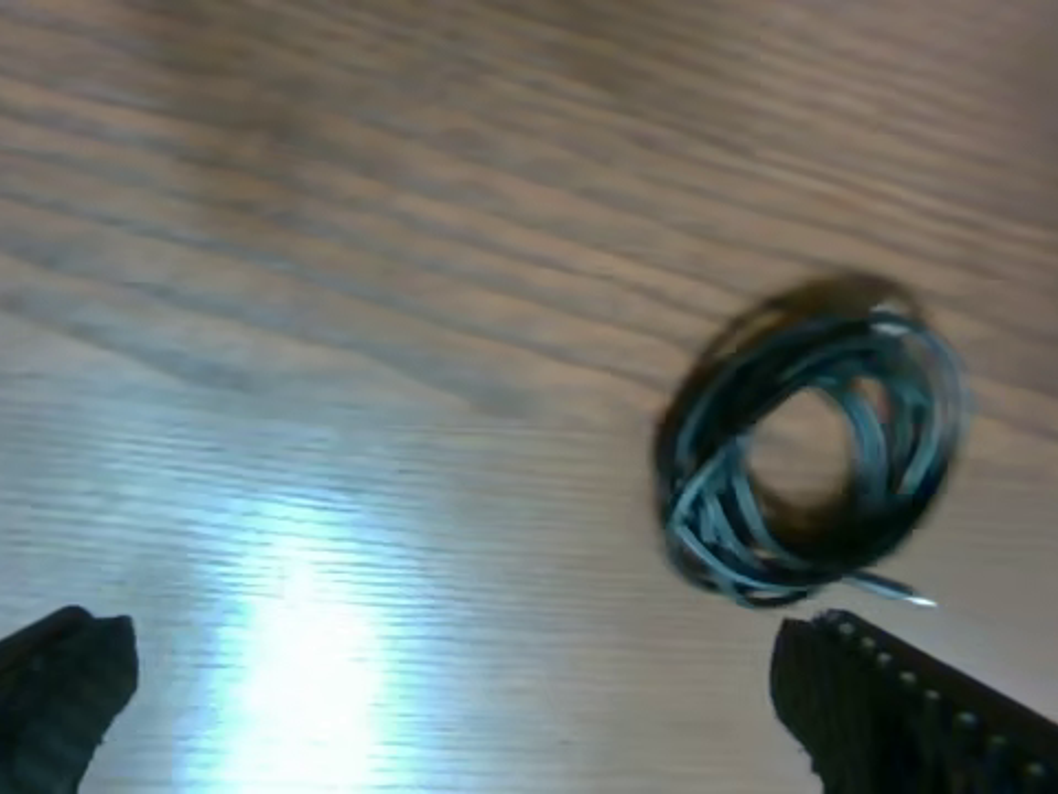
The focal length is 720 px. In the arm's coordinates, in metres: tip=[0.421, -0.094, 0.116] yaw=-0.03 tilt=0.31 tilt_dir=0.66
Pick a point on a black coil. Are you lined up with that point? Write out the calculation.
Black coil: at (838, 340)
Where the gripper would land: (355, 408)
Offset right in the image ≈ 0.154 m
Offset up in the image ≈ 0.018 m
Image right, in the arm's axes = (cos(yaw), sin(yaw)) = (cos(-0.03), sin(-0.03)) = (1.000, -0.030)
Image up, in the arm's axes = (-sin(yaw), cos(yaw)) = (0.030, 1.000)
Move = offset right * image right + offset up * image up = 0.154 * (1.000, -0.030) + 0.018 * (0.030, 1.000) = (0.155, 0.013) m
Target = tip + move = (0.421, -0.094) + (0.155, 0.013) = (0.576, -0.081) m
Distance to move = sqrt(0.155^2 + 0.013^2) = 0.156 m
Lined up (within 0.02 m)? 0.156 >= 0.02, so no
